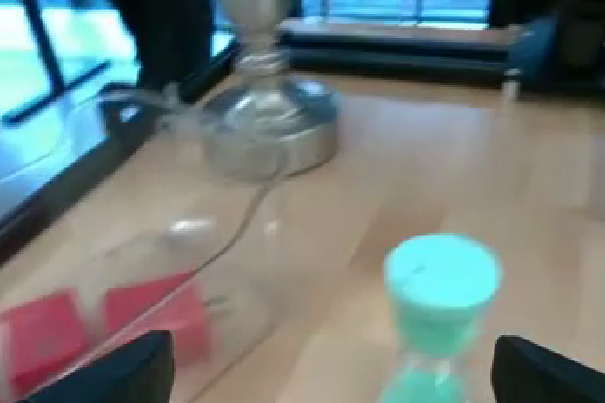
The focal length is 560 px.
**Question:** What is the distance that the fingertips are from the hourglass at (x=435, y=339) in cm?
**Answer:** 12.9

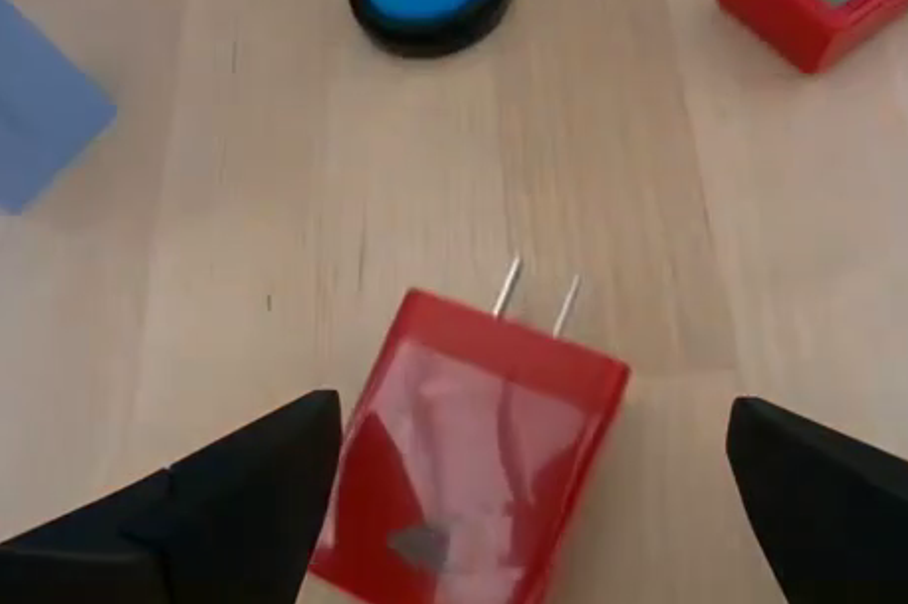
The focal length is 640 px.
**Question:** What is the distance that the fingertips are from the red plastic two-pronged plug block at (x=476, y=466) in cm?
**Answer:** 1.2

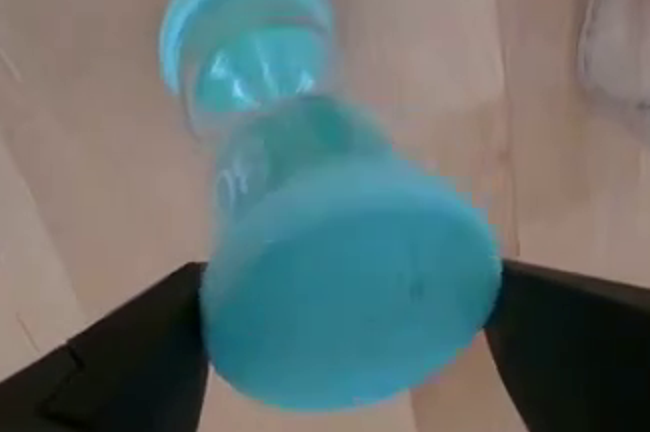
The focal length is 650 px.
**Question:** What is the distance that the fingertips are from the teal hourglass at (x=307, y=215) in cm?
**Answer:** 2.9

